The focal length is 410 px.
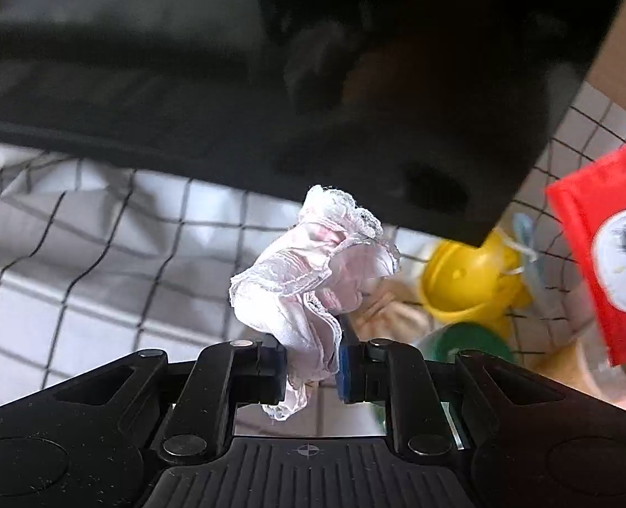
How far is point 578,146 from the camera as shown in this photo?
1.133 ft

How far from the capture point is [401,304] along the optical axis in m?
0.307

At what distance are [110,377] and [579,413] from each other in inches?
3.72

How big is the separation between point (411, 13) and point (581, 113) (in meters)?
0.264

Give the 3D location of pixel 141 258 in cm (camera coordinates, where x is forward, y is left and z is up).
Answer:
(24.1, 10.5, -0.4)

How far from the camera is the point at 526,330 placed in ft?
1.086

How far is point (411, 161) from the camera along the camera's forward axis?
0.238m

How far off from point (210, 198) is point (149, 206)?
0.151 feet

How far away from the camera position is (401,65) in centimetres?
19.4

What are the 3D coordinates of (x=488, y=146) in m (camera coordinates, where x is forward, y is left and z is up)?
(0.226, -0.105, 0.063)

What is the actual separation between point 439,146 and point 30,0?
0.251 meters

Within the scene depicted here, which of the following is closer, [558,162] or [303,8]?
[303,8]

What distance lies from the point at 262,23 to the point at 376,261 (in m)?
0.130

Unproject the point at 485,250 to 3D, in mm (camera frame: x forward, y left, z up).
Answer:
(302, -132, 1)

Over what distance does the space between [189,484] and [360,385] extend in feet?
0.206

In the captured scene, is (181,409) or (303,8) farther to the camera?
(303,8)

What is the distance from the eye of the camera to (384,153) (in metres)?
0.235

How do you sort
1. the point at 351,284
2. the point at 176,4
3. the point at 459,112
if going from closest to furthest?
the point at 351,284 → the point at 176,4 → the point at 459,112

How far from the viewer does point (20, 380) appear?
0.173 m

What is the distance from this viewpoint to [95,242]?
0.235m

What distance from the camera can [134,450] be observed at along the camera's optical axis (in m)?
0.057

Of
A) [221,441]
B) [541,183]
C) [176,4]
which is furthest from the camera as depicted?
[541,183]

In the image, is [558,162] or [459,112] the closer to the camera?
[459,112]
